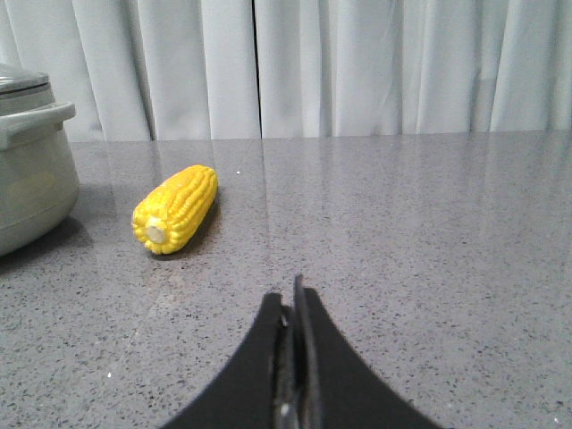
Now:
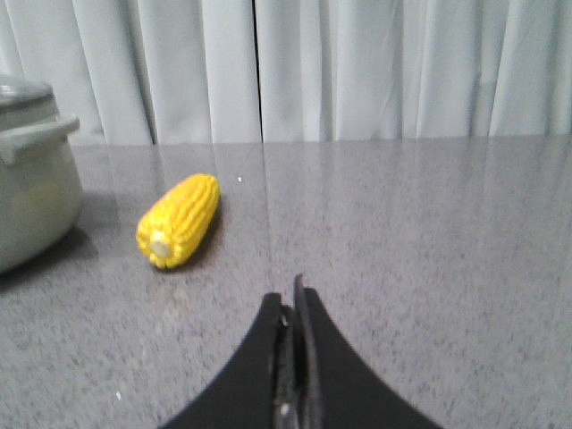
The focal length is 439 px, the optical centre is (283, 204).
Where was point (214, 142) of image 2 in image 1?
[213, 138]
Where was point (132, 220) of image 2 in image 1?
[129, 210]
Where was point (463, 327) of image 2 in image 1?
[466, 309]
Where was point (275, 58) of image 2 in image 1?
[275, 54]
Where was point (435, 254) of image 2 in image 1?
[437, 241]
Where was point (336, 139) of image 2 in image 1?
[336, 135]
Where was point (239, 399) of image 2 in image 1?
on the gripper
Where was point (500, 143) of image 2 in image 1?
[502, 138]
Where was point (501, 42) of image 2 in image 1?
[501, 37]
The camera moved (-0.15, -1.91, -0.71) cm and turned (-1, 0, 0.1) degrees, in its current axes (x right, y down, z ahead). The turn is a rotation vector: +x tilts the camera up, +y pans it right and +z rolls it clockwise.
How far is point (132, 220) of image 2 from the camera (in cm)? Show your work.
In image 1: (129, 210)
Lens distortion: small
With the camera's turn undone = (129, 210) rotated by (1, 0, -0.1) degrees = (129, 203)
Shift in y = 203 − 220 = -17 px
Pixels from centre = 203 − 204 = -1 px
Depth = (focal length × move down − pixels from centre × move ahead) / shift = (439 × (-1.91) − (-1) × (-0.71)) / (-17) = (-838.49 − 0.71) / (-17) = -839.2 / (-17) = 49.4 cm
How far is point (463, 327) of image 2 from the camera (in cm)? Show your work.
In image 1: (466, 309)
Lens distortion: small
With the camera's turn undone = (466, 309) rotated by (1, 0, -0.1) degrees = (465, 301)
Shift in y = 301 − 327 = -26 px
Pixels from centre = 301 − 204 = 97 px
Depth = (focal length × move down − pixels from centre × move ahead) / shift = (439 × (-1.91) − 97 × (-0.71)) / (-26) = (-838.49 − (-68.87)) / (-26) = -769.62 / (-26) = 29.6 cm
